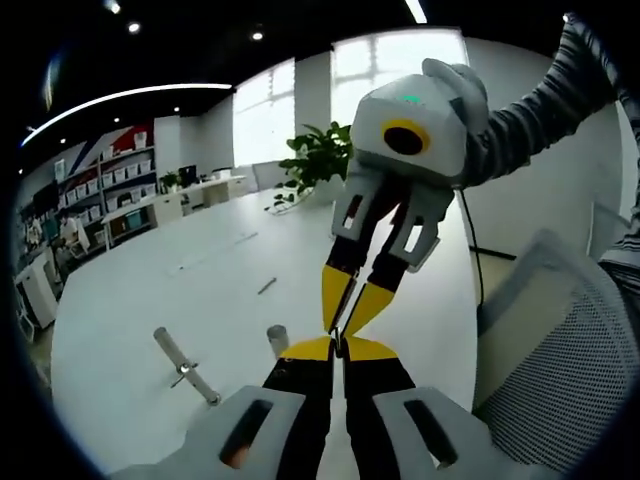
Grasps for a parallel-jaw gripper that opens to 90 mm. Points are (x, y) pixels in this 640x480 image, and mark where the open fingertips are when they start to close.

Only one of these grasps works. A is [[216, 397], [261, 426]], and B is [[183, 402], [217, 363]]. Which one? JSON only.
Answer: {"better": "B", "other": "misses"}

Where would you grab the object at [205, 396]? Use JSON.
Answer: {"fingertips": [[197, 395], [205, 372]]}

